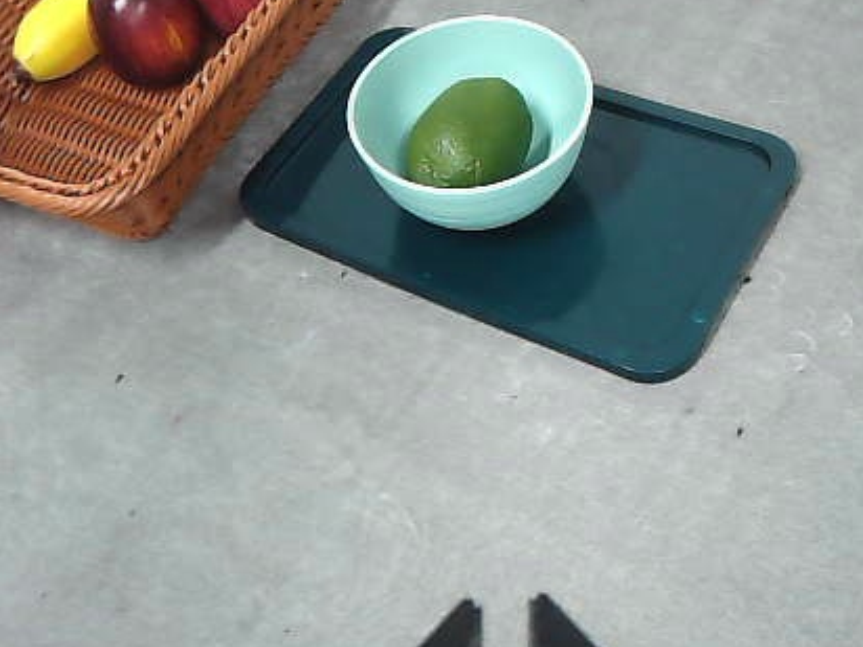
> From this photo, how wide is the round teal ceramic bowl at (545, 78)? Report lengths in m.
The round teal ceramic bowl at (545, 78) measures 0.117 m across.
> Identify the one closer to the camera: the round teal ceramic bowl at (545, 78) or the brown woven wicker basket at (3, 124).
Looking at the round teal ceramic bowl at (545, 78) and the brown woven wicker basket at (3, 124), what sits nearer the lens is the round teal ceramic bowl.
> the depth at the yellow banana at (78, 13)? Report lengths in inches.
From where the picture was taken, the yellow banana at (78, 13) is about 21.3 in away.
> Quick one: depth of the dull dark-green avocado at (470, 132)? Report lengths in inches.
The depth of the dull dark-green avocado at (470, 132) is 18.1 in.
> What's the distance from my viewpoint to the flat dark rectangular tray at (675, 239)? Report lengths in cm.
Relative to the camera, the flat dark rectangular tray at (675, 239) sits at a depth of 47.3 cm.
